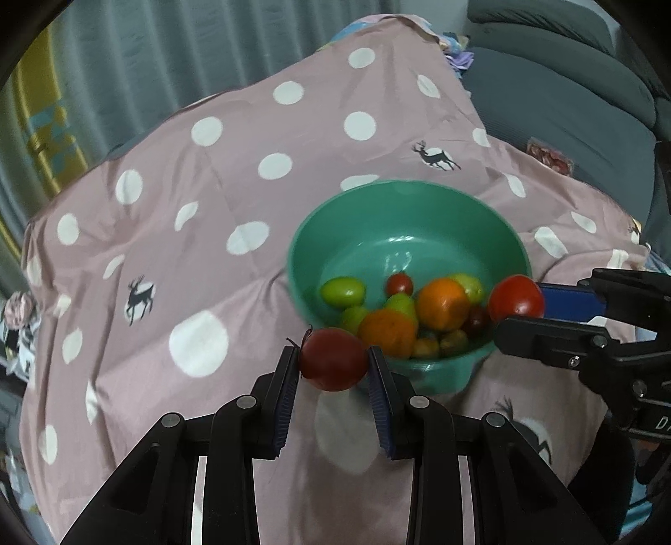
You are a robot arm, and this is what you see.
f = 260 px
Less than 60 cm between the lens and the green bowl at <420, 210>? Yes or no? Yes.
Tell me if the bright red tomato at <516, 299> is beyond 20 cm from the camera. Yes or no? No.
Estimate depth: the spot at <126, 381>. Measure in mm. 206 mm.
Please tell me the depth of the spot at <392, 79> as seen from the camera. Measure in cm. 42.3 cm.
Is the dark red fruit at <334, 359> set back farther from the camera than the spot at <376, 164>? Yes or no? No.
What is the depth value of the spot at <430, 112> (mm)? 439 mm.
